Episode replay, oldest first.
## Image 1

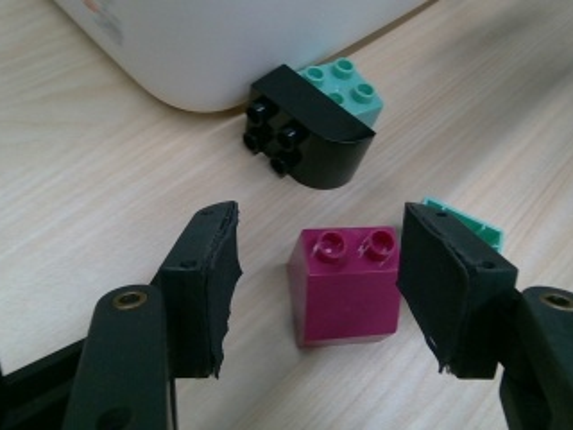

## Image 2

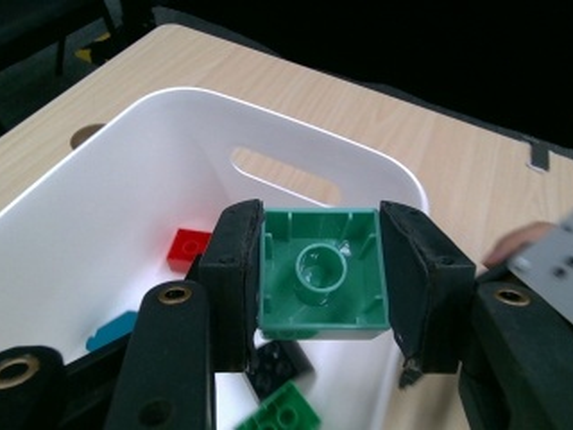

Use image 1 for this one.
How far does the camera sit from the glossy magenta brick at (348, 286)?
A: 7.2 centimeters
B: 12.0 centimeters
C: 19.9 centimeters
B
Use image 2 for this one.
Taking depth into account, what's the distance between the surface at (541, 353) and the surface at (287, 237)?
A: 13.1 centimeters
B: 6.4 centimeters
B
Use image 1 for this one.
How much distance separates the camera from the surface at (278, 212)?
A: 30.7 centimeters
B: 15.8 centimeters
B
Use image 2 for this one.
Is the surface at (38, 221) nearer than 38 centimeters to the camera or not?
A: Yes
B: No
A
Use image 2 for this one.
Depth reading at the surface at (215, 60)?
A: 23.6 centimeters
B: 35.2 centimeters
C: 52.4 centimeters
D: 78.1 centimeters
C
